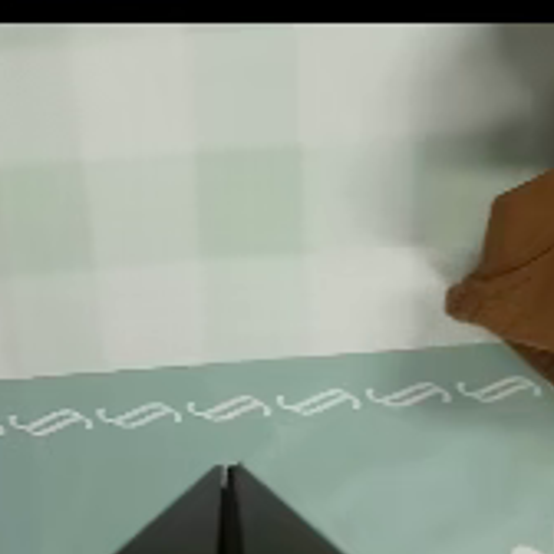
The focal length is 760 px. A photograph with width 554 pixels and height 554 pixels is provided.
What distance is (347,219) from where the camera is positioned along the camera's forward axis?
0.993 feet

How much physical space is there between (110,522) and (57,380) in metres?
0.07

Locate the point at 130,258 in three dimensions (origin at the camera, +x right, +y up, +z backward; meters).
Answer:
(-0.058, 0.007, -0.298)

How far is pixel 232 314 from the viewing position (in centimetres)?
30.6

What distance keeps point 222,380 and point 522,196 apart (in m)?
0.14

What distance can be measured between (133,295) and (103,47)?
3.67 inches

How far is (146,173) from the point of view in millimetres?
292

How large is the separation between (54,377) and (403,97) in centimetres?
17.6

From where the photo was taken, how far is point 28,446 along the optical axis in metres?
0.31

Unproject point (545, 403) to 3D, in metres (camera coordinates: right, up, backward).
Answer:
(0.112, -0.053, -0.323)

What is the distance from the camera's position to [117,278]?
0.979 feet

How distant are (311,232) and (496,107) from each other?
0.273 feet

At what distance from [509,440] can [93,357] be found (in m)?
0.18

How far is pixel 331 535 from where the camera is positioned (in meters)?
0.32

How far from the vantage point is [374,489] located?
323mm

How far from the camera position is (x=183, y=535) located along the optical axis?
0.470ft

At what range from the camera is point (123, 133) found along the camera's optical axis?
0.29 meters

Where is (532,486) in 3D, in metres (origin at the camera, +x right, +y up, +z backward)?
(0.109, -0.090, -0.327)
